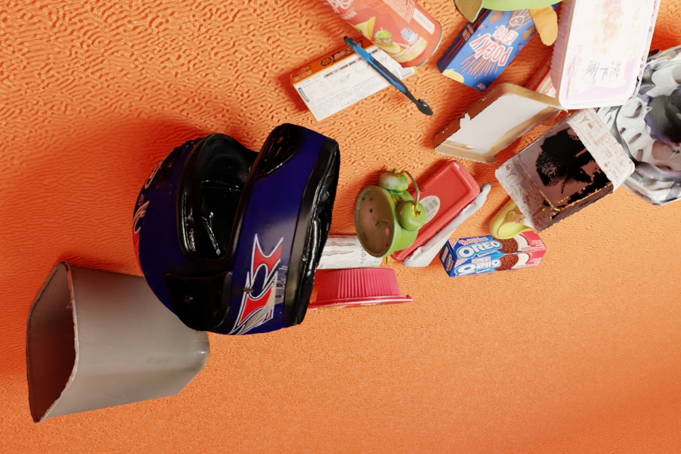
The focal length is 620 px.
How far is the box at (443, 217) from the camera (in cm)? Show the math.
Opposite edges: (470, 174), (393, 258)
Physical span ≈ 19.6 cm
Apparent span = √((470 - 393)² + (258 - 174)²) = 114 px
Distance = focal length × physical span / apparent span = 620 × 19.6 / 114 = 106.6 cm
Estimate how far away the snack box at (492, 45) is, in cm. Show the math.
Opposite edges: (525, 9), (462, 83)
Physical span ≈ 13.0 cm
Apparent span = √((525 - 462)² + (83 - 9)²) = 97 px
Distance = focal length × physical span / apparent span = 620 × 13.0 / 97 = 83.1 cm
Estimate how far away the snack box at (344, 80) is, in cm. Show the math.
Opposite edges: (313, 117), (413, 68)
Physical span ≈ 14.5 cm
Apparent span = √((413 - 313)² + (117 - 68)²) = 111 px
Distance = focal length × physical span / apparent span = 620 × 14.5 / 111 = 81.0 cm
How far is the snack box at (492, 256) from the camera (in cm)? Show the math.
Opposite edges: (439, 259), (545, 247)
Physical span ≈ 21.2 cm
Apparent span = √((545 - 439)² + (259 - 247)²) = 107 px
Distance = focal length × physical span / apparent span = 620 × 21.2 / 107 = 122.8 cm
